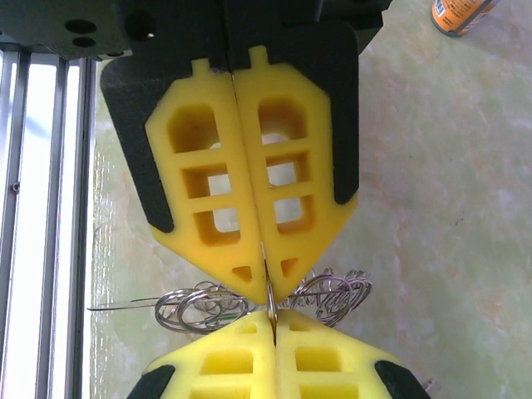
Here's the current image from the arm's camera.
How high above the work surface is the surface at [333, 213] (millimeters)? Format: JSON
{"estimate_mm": 197}
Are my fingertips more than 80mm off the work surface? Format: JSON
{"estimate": true}
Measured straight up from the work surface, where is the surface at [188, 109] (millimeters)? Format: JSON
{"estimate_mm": 207}
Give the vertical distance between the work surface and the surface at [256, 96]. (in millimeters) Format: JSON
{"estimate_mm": 211}
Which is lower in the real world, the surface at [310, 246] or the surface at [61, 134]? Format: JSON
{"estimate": "surface at [61, 134]"}
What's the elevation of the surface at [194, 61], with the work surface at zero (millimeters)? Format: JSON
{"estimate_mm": 213}
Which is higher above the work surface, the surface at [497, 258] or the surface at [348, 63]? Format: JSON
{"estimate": "surface at [348, 63]"}
